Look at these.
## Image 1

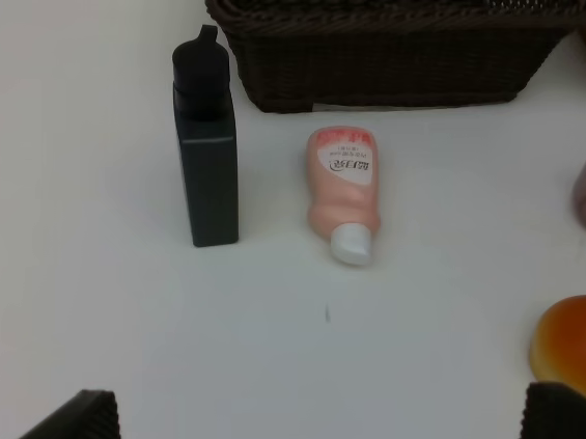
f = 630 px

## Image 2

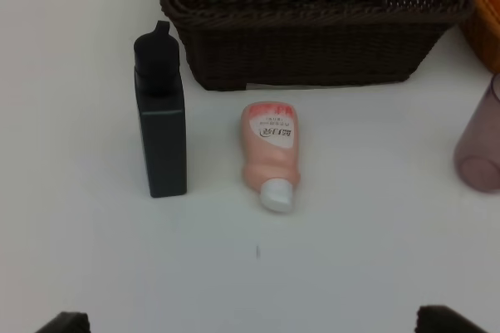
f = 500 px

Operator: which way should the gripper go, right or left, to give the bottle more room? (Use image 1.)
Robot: right
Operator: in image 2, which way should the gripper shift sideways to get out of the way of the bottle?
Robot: right
